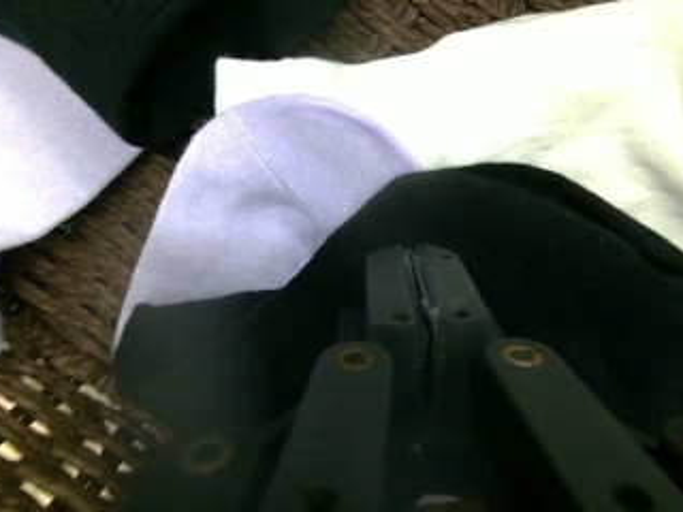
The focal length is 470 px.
1. What's the camera depth reading for the spot at 237,289? Tell me briefly.
Around 9.9 cm.
2. Looking at this photo, what's the depth of the lilac-toed sock seen at 269,186? Tell me briefly.
11.2 cm, roughly.
3. 27 cm — is the spot at 33,86 closer than that to the camera? Return a boolean.
True
4. Quick one: depth of the white sock seen at 609,101? Tell me briefly.
It's roughly 11.7 cm from the lens.
